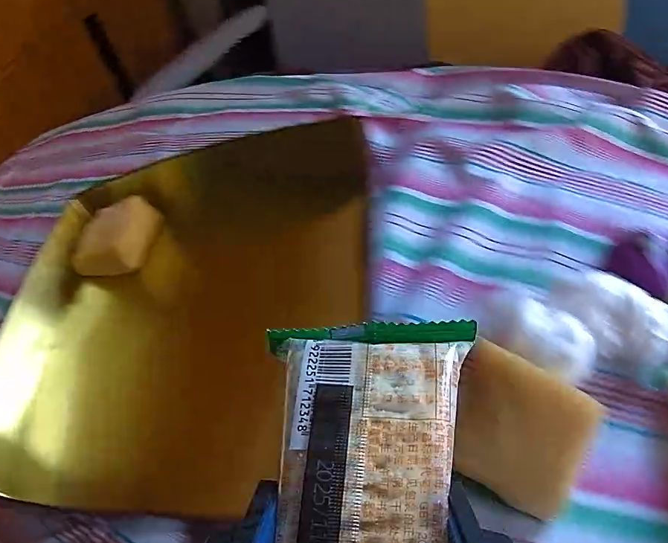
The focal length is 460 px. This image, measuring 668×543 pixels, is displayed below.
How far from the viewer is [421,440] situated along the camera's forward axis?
0.321 feet

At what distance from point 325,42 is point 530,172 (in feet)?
2.568

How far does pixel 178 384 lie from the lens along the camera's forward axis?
0.272m

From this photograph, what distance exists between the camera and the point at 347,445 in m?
0.099

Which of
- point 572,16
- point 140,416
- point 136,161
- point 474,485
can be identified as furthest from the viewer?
point 572,16

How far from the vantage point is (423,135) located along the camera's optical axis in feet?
1.247

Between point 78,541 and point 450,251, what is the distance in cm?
29.6

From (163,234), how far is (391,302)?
0.219 meters

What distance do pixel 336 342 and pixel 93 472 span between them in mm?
228

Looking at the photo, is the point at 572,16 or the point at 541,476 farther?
the point at 572,16

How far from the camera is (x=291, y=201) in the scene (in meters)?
0.359

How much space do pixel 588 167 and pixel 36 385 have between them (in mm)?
469

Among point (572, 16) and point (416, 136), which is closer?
point (416, 136)

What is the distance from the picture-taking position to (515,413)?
0.577ft

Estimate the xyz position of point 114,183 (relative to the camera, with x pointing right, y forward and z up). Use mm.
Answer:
(-194, 373, 87)

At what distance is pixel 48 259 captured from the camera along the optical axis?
1.110 ft

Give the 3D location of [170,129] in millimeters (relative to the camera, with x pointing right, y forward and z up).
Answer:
(-200, 529, 184)

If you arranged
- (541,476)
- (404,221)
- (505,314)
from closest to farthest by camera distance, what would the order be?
(541,476), (505,314), (404,221)

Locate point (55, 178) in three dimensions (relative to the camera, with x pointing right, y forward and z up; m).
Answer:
(-0.400, 0.572, 0.156)

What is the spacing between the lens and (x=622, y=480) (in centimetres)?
17.6

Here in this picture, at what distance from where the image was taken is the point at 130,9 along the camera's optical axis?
1.112 metres

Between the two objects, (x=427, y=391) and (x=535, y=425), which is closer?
(x=427, y=391)

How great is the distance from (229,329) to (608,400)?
0.763 feet
